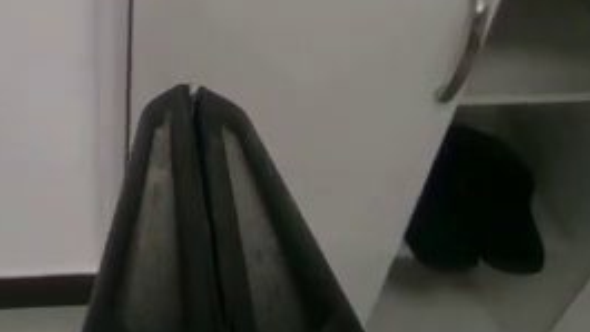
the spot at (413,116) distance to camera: 63.7 cm.
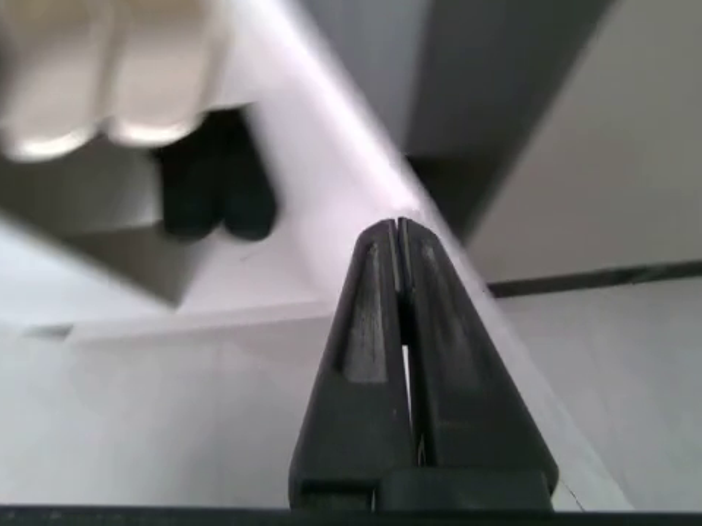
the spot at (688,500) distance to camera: 91.6 cm.
